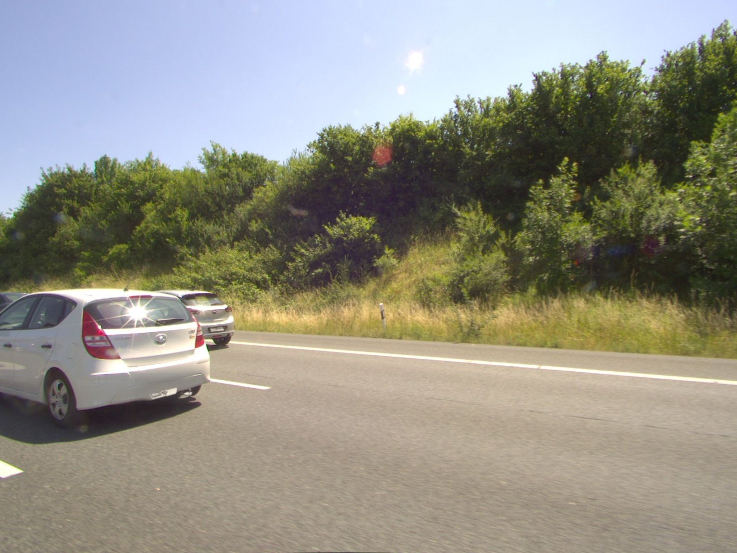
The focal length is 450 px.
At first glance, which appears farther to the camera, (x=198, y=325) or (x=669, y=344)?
(x=669, y=344)

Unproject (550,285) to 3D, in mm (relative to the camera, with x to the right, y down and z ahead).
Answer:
(6472, 337, 16589)

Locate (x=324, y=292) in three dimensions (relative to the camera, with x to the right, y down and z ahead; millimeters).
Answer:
(-2129, 738, 21342)

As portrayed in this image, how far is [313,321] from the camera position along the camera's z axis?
15.7m

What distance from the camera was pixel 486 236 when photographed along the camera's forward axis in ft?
63.4

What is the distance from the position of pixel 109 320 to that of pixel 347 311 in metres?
11.2

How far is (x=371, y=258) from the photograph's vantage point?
22056 mm

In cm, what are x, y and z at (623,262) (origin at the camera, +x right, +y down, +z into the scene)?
(917, -47, 1696)

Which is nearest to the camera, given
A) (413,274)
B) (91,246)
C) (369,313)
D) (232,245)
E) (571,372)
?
(571,372)

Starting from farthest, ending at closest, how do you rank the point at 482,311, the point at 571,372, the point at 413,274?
the point at 413,274, the point at 482,311, the point at 571,372

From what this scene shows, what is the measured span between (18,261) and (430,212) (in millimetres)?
39938

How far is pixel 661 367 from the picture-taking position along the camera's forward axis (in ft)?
28.3

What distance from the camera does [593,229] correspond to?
1890cm

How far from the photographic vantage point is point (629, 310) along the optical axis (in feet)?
44.9

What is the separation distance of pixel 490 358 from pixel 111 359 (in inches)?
287

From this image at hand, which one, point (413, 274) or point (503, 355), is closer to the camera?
point (503, 355)

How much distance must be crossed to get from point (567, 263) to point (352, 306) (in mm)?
7750

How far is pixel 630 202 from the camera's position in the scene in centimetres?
1667

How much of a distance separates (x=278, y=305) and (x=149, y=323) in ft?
52.5

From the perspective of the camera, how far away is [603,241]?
54.3 ft

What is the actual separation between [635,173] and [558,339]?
10.4 metres

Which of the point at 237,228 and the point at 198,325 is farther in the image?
the point at 237,228

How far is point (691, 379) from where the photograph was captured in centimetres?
766
